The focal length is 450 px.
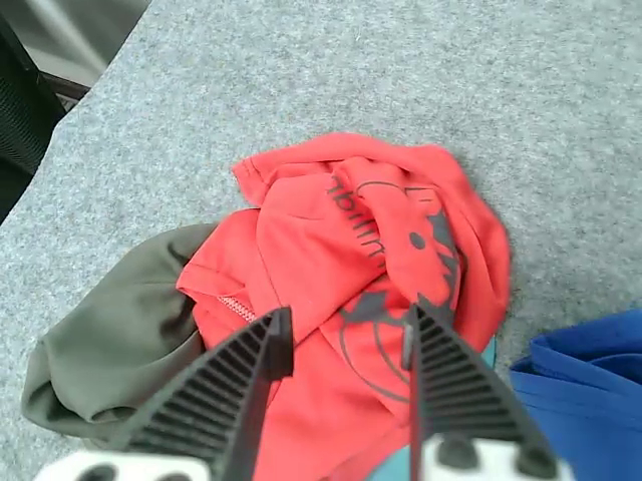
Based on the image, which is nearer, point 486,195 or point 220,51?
point 486,195

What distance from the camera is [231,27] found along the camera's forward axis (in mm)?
407

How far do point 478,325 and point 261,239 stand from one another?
0.135 meters

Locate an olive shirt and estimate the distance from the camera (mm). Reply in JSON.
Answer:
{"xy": [110, 342], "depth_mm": 265}

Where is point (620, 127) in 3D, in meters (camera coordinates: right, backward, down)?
(0.207, -0.313, -0.078)

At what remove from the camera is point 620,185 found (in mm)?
301

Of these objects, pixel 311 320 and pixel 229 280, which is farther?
pixel 229 280

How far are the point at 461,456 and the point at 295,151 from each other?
27.1cm

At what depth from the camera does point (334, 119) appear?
0.358m

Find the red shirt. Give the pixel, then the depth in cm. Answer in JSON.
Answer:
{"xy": [372, 242], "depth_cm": 25.9}

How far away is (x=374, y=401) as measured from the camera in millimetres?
239

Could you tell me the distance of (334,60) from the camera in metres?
0.375

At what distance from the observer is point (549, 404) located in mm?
258

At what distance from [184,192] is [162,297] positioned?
102 mm

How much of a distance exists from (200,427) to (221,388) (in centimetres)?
1.2

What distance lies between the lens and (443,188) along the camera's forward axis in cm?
27.2

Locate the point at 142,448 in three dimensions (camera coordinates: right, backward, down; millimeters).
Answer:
(-31, -80, 36)

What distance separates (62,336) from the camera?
0.834 feet

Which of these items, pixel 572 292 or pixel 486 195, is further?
pixel 486 195
